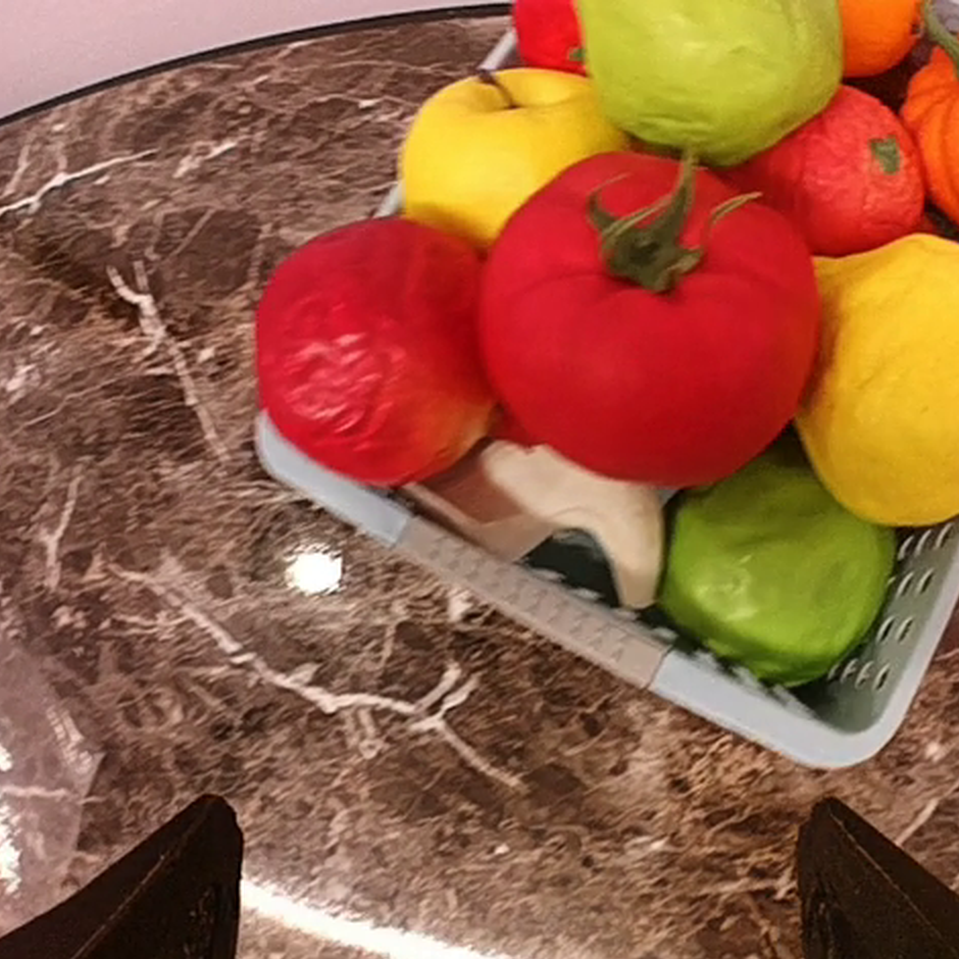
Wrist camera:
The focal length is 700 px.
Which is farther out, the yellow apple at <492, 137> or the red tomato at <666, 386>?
the yellow apple
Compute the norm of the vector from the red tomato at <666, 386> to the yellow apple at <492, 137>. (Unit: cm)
approximately 9.4 cm
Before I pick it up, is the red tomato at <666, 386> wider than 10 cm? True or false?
false
